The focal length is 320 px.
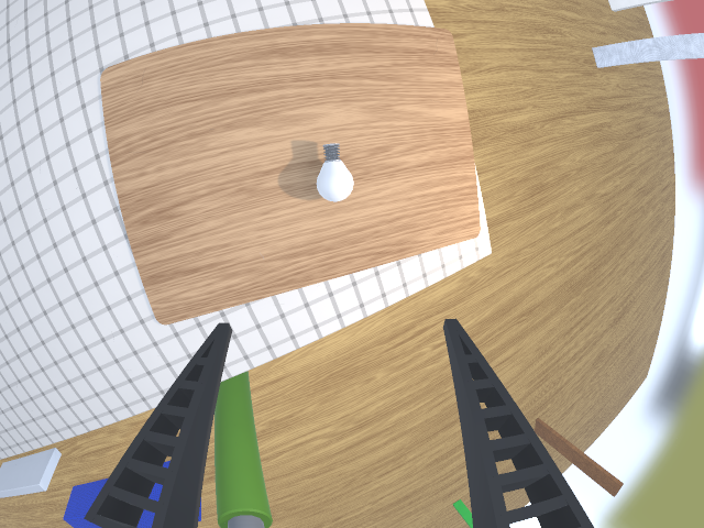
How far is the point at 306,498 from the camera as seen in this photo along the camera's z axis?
157.0 centimetres

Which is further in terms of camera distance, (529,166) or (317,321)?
(529,166)

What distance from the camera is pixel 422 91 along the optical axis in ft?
1.077

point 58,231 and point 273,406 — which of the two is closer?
point 58,231

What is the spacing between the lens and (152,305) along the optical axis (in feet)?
0.942

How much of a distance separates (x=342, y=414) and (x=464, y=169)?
1409 mm

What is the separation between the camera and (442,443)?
1822 millimetres

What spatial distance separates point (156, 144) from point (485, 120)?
1482mm

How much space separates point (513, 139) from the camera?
142.7cm

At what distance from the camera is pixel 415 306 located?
1.453 meters

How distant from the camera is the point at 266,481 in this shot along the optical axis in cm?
144.0

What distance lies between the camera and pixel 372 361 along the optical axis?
145.0cm

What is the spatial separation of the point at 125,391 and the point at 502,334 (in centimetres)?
185.5

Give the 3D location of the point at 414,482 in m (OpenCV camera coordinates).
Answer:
(0.429, 1.508, 1.854)

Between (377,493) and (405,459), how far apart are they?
34.3 cm

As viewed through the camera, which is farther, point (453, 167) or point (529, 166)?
point (529, 166)

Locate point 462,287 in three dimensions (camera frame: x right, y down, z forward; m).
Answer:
(0.544, 0.116, 1.526)
